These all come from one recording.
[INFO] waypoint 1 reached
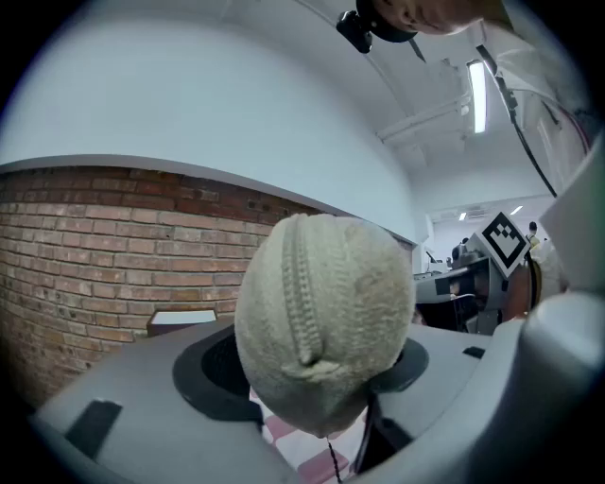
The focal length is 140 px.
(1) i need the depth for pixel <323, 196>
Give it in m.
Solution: 0.758
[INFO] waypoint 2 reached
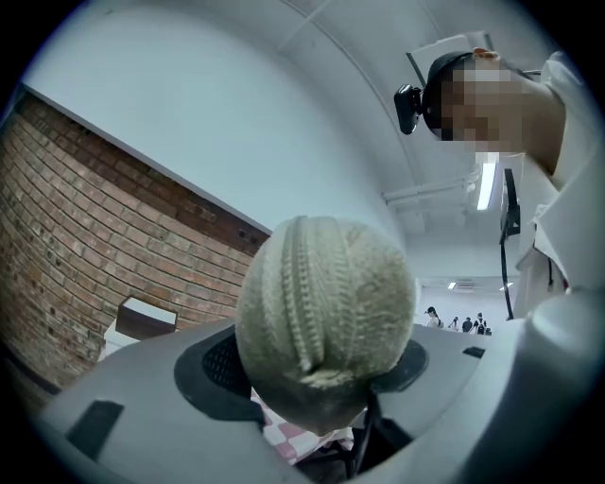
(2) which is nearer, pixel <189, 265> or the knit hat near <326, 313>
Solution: knit hat near <326, 313>
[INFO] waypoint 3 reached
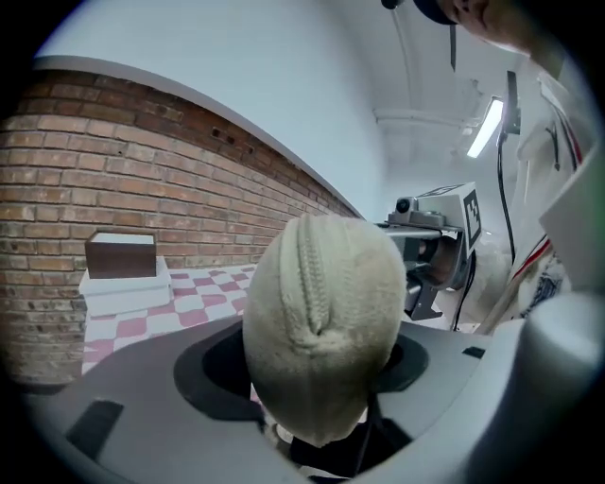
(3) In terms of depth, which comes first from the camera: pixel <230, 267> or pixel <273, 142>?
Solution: pixel <273, 142>
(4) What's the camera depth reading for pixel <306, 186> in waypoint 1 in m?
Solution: 0.686
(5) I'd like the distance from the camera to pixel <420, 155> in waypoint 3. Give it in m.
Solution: 2.012
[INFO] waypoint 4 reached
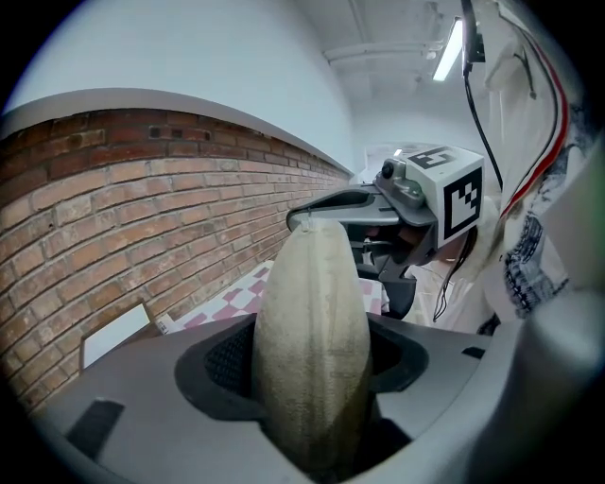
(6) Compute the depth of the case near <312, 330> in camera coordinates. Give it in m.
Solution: 0.076
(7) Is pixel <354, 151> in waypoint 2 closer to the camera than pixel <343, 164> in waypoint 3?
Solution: No.
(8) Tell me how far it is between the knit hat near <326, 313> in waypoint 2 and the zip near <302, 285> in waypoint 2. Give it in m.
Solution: 0.015
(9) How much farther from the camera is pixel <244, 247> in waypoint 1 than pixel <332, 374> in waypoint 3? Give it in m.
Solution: 0.559
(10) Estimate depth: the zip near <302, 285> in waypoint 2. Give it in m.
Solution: 0.058
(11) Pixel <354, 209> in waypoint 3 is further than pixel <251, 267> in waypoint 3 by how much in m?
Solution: 0.920
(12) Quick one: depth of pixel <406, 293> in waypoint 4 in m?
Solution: 0.817
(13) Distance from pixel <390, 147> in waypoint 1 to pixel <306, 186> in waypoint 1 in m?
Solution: 2.305
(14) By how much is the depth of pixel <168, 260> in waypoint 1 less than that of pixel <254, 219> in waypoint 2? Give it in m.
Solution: 0.213
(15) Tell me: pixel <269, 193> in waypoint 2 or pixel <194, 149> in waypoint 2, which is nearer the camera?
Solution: pixel <194, 149> in waypoint 2
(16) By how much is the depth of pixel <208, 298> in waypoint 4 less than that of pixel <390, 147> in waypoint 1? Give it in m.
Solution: 1.384
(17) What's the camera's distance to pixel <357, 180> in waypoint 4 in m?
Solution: 2.714
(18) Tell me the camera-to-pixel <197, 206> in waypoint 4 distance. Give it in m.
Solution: 0.431
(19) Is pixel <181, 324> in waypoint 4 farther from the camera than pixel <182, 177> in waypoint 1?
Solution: No.
